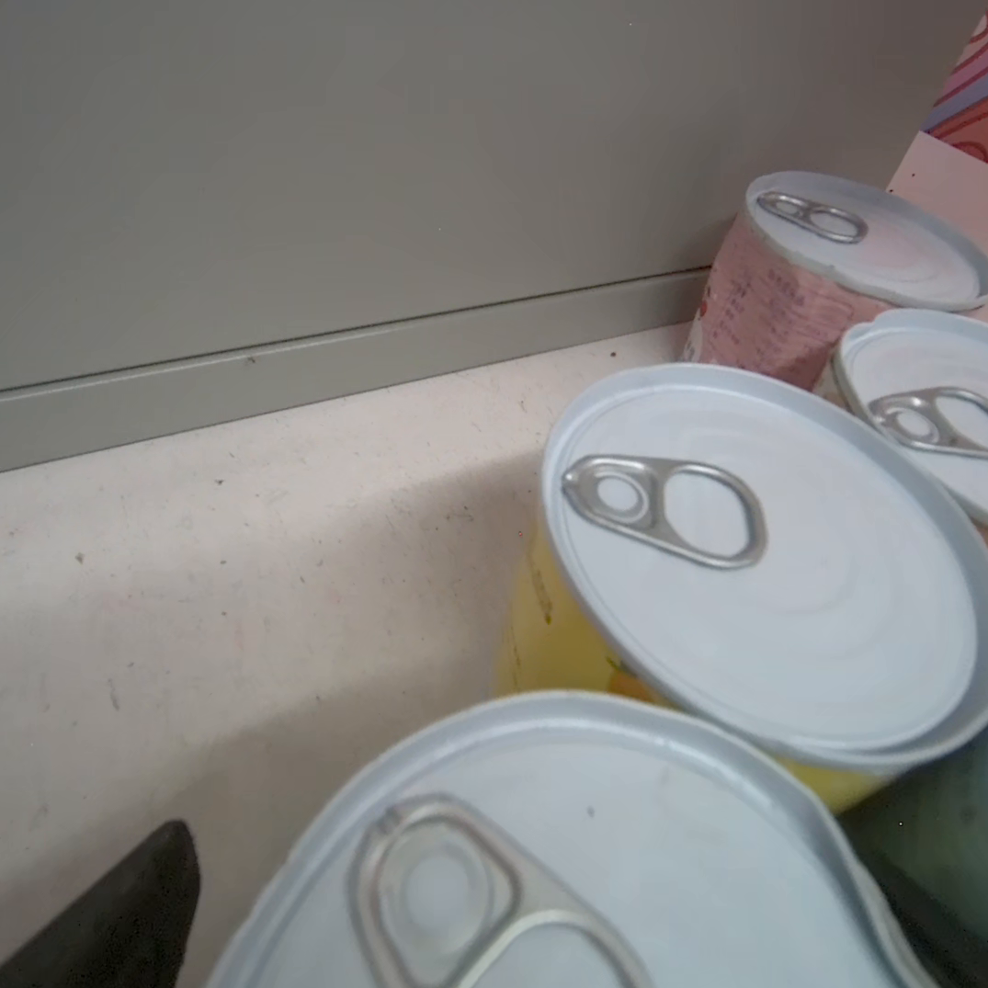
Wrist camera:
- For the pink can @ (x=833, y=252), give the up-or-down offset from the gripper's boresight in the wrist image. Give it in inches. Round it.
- up: 3 inches
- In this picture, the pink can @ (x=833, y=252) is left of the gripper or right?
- right
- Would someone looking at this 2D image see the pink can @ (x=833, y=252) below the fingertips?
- no
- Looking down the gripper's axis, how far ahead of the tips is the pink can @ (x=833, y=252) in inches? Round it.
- about 5 inches
